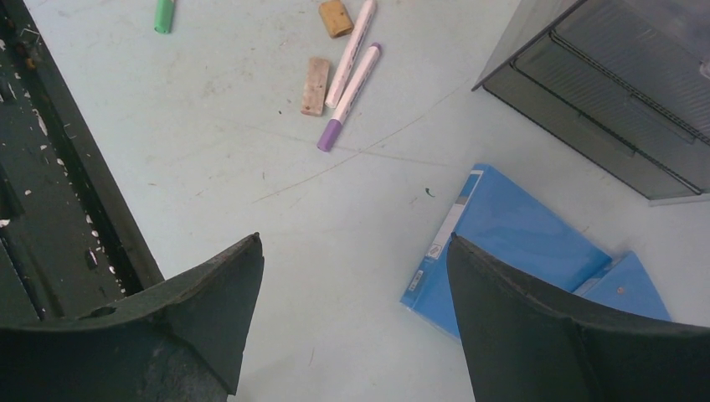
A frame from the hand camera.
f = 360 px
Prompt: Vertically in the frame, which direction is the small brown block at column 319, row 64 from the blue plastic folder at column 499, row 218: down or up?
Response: up

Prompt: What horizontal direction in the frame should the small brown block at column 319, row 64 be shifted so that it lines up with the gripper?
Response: right

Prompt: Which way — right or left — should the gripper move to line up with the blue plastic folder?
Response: right

